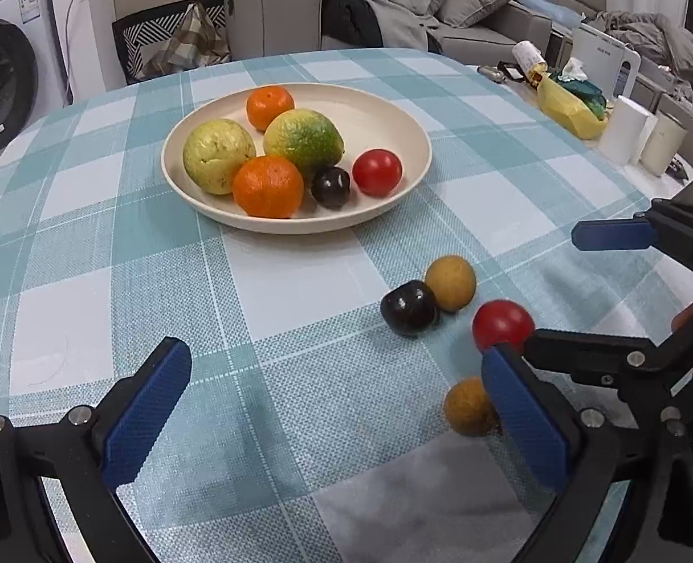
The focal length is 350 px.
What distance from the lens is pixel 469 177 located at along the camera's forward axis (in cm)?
26.2

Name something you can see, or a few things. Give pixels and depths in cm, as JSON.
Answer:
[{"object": "counter", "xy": [60, 248], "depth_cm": 18.4}, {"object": "small brown fruit", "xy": [467, 406], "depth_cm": 12.9}]

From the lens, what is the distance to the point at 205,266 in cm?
18.8

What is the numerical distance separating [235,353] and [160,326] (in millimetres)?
44

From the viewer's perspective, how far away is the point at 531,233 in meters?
0.226

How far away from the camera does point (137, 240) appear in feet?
0.641

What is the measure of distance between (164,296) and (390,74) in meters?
0.392

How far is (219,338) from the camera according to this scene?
163 millimetres

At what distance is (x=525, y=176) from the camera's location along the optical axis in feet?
0.891

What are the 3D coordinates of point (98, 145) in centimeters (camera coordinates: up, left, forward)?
(12.8, 24.7, 26.4)

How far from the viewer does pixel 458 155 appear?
28.0cm

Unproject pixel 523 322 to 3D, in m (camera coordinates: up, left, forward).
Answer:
(-0.021, -0.082, 0.148)

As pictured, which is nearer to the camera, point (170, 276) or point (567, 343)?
point (567, 343)

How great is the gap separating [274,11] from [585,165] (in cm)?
86.4

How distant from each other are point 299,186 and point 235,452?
142mm

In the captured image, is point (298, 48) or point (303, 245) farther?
point (298, 48)

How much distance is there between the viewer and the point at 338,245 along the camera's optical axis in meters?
0.205

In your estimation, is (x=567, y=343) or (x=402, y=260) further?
(x=402, y=260)
